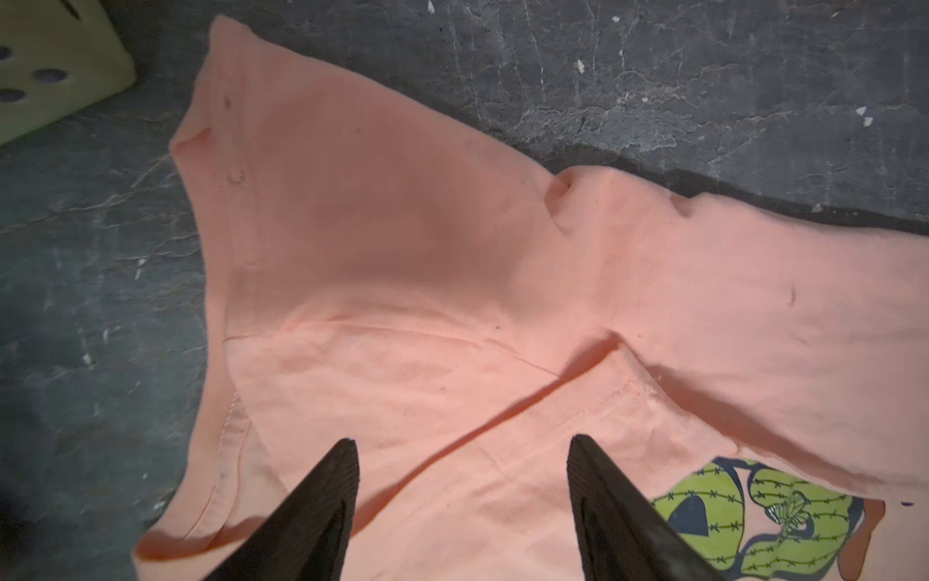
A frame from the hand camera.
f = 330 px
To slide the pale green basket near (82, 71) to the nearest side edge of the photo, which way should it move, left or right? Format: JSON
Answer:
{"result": "left"}
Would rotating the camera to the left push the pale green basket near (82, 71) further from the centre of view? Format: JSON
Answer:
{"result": "no"}
